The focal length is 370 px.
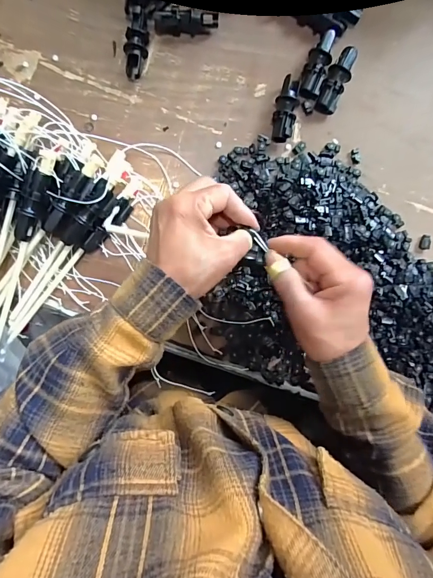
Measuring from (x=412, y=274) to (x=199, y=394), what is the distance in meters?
0.25

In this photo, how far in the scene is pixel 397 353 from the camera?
1.220 ft

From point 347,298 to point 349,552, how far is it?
154mm

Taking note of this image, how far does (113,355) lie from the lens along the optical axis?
0.25 meters

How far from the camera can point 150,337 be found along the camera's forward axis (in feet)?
0.86

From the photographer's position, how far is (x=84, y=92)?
39.8 centimetres

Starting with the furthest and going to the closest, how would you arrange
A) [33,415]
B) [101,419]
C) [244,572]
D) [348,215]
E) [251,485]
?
[348,215] > [101,419] > [33,415] > [251,485] > [244,572]

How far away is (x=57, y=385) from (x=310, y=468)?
0.18 m

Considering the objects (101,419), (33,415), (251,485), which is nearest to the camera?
(251,485)

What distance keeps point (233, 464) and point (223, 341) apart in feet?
0.59

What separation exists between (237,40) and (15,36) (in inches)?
9.45

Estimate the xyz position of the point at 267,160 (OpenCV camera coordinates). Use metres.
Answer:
(0.055, -0.137, 0.393)

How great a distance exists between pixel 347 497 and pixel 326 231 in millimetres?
242

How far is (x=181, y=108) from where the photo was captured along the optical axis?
1.311ft

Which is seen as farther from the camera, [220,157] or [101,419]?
[220,157]

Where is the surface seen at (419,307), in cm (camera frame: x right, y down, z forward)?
(20.4, 1.8, 37.2)

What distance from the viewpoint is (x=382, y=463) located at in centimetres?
28.0

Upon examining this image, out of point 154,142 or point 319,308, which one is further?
point 154,142

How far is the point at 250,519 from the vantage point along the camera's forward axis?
184 millimetres

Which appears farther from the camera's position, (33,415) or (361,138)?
(361,138)

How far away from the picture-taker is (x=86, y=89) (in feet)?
1.31

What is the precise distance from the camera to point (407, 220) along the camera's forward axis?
39.4 centimetres

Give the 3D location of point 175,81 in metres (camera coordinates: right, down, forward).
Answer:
(-0.045, -0.225, 0.401)
